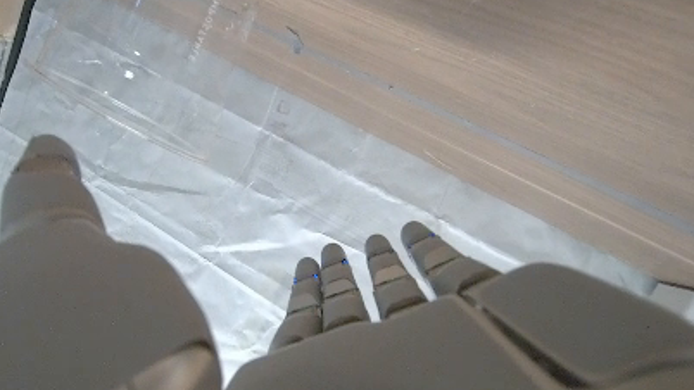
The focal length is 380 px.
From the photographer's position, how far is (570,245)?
614mm

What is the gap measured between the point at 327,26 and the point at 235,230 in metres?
0.433

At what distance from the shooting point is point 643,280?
60.4 cm

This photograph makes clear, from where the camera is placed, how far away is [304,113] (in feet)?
2.200

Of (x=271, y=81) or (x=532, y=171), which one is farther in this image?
(x=271, y=81)

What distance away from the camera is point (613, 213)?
419mm

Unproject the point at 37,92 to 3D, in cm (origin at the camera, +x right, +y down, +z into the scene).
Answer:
(-67.5, -20.9, 74.4)

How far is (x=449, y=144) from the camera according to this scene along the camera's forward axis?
476 mm

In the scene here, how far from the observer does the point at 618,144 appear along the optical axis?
0.909 ft

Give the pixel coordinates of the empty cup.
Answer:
(170, 9)

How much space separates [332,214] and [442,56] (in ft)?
1.317

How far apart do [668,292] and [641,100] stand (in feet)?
1.577

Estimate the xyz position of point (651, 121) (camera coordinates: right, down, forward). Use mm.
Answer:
(153, -33, 237)

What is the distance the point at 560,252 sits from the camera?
0.614 metres

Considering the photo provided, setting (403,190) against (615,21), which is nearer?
(615,21)

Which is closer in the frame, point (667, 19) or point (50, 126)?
point (667, 19)

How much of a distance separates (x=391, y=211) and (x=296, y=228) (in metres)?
0.159

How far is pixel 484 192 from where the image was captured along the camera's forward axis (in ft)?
2.068
